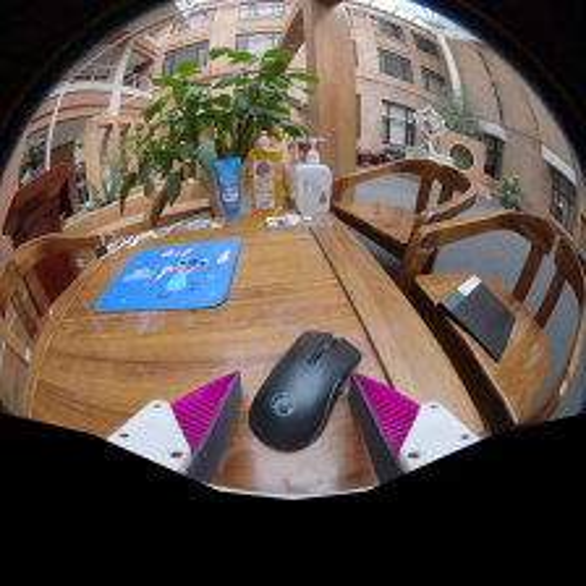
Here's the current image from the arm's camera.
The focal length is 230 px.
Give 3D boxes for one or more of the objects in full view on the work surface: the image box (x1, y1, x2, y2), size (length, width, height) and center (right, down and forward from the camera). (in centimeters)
1. black computer mouse: [249, 332, 361, 450], [10.5, 5.6, 3.7], [1.0, 8.0, 17.4] cm

